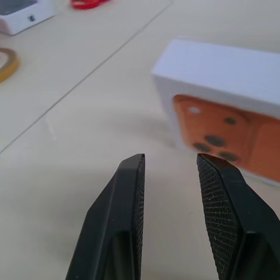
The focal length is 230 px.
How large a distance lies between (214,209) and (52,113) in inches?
8.13

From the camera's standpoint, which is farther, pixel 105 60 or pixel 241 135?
pixel 105 60

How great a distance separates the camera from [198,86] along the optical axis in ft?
0.369

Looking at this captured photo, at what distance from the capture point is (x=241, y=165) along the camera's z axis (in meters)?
0.143

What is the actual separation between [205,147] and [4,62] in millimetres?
304

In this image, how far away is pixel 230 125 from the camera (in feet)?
0.400

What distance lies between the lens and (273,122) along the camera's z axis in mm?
103

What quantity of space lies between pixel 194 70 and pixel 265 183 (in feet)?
0.303

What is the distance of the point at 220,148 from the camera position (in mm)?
142

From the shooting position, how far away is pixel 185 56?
12.2 centimetres

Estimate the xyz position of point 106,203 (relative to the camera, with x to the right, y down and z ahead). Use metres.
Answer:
(-0.010, 0.019, 0.067)

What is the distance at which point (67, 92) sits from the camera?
0.262 meters

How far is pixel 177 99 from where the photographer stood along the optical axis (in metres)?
0.129

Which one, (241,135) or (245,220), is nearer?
(245,220)

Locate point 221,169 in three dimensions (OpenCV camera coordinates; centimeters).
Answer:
(2.7, 1.0, 7.5)

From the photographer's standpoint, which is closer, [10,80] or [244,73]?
[244,73]

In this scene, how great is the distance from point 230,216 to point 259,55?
0.084 metres

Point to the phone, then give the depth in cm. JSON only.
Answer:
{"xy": [238, 140], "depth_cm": 12.8}
